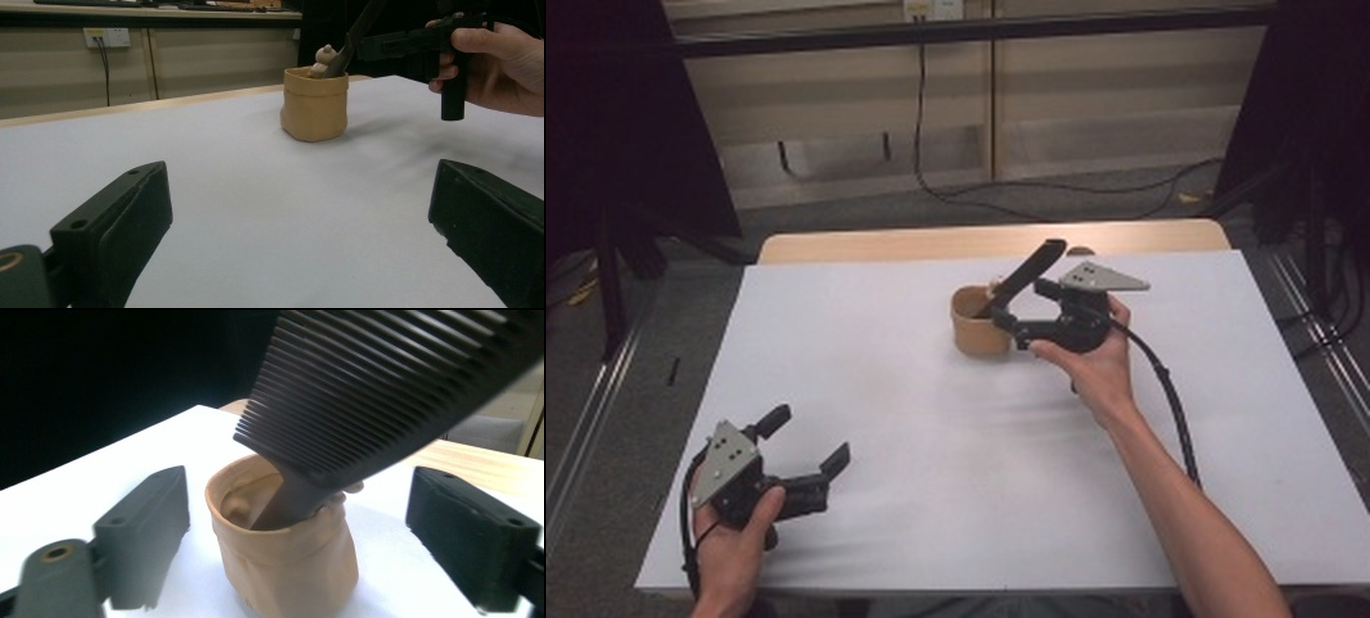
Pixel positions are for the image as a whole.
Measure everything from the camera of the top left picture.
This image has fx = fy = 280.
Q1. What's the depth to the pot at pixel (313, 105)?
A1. 315 millimetres

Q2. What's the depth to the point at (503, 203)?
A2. 65 millimetres

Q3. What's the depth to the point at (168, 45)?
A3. 1367 millimetres

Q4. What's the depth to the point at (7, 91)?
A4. 1113 millimetres

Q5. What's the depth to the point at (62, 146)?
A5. 298 millimetres

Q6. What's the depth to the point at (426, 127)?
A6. 402 millimetres

